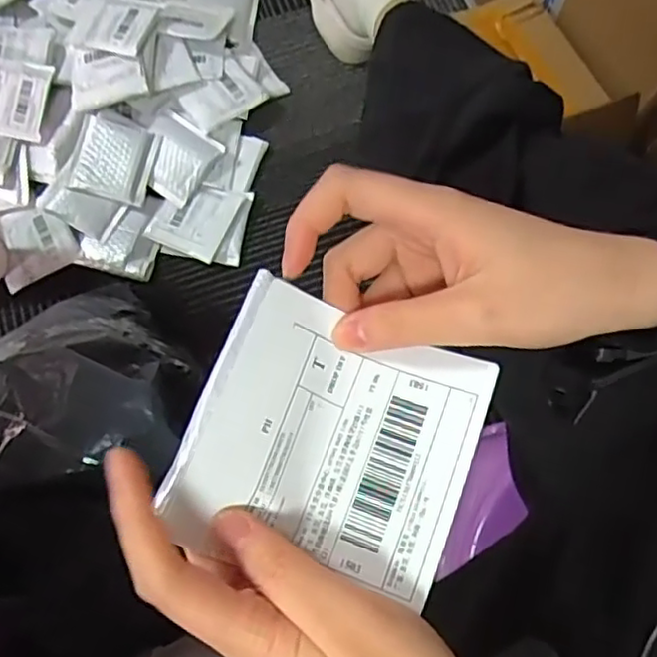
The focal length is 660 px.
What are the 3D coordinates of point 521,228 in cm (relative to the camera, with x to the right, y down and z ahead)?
(7.2, -3.7, 24.5)

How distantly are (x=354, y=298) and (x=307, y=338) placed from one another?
0.028m

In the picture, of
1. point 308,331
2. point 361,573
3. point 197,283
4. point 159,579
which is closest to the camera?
point 159,579

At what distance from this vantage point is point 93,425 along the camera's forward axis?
564 millimetres

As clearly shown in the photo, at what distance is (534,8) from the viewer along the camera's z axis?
83.1 centimetres

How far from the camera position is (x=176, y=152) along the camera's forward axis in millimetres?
925

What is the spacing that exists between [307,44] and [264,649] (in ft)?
3.230

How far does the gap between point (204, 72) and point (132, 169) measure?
180 mm

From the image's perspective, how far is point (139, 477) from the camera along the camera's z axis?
20.7 centimetres

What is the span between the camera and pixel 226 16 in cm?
99.0

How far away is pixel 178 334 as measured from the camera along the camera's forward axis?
817 mm

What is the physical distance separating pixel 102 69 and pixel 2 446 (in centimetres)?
57.2

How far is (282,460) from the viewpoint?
0.243 meters

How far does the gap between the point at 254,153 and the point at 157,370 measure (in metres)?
0.457

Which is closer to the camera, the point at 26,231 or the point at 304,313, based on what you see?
the point at 304,313

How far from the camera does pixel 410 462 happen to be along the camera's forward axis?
25.0 centimetres

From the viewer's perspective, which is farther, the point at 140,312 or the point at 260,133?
the point at 260,133

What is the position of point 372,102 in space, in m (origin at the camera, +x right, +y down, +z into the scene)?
(0.054, -0.278, 0.807)

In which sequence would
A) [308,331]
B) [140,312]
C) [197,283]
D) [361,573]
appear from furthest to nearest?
[197,283] → [140,312] → [308,331] → [361,573]

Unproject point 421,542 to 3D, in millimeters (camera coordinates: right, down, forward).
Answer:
(34, 78, 240)

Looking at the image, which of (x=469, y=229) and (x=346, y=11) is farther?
(x=346, y=11)

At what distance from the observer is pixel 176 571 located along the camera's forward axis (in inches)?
7.93

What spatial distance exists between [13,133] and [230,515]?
857 millimetres
